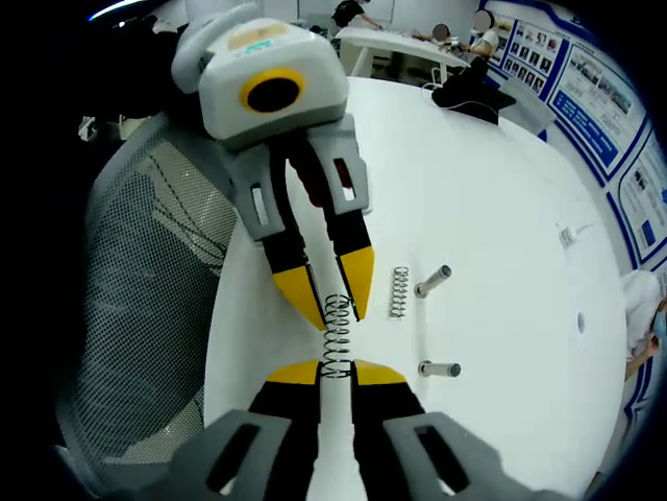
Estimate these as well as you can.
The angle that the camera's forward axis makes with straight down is 27 degrees.
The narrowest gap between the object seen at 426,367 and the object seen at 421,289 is 6.6cm.
